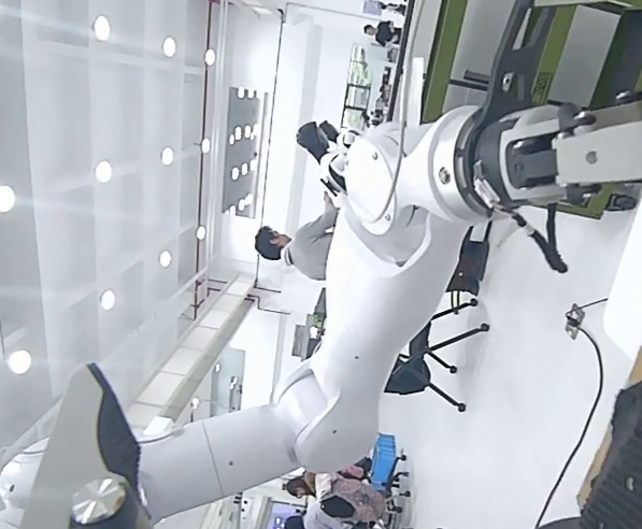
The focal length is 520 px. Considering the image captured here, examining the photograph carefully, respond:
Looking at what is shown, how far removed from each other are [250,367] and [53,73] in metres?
3.695

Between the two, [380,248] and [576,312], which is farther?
[576,312]

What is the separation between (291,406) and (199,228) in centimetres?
694.6

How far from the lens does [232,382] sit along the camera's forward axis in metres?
6.638

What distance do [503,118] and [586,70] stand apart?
1.484 meters

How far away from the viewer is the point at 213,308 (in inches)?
273.63

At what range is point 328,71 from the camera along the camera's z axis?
21.227ft

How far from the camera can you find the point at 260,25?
6715 mm

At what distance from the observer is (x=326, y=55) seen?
6445 millimetres

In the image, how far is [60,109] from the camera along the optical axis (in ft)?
17.279

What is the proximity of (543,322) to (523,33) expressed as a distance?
2.210 m

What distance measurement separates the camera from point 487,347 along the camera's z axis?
2960 millimetres

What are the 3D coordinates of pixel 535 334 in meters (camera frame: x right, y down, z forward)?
(1.001, 0.324, 2.324)

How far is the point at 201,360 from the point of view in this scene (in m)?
6.615

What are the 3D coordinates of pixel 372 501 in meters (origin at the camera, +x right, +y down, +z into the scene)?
(0.374, 1.860, 3.822)

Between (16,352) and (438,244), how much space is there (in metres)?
5.708

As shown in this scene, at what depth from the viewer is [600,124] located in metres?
0.266

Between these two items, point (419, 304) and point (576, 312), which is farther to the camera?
point (576, 312)

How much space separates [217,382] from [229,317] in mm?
851

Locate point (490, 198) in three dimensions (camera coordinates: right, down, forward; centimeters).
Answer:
(10.4, -4.2, 31.8)
